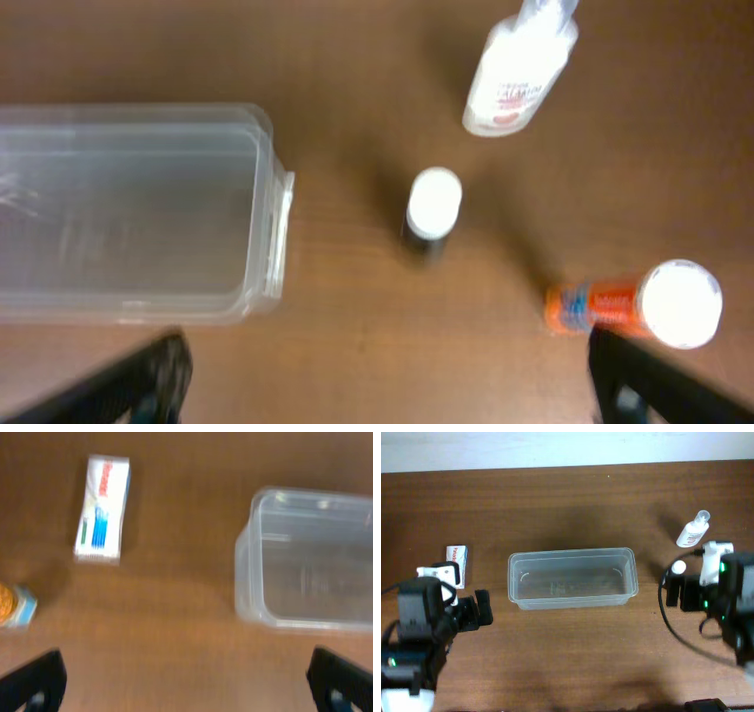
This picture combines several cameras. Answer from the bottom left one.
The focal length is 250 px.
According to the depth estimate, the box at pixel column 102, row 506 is 29.6 centimetres from the camera.
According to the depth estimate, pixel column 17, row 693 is 7.0 centimetres from the camera.
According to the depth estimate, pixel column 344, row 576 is 34.6 centimetres from the camera.
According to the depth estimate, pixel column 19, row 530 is 31.4 centimetres from the camera.
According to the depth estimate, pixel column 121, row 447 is 35.9 centimetres from the camera.
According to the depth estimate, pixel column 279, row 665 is 30.7 centimetres from the camera.
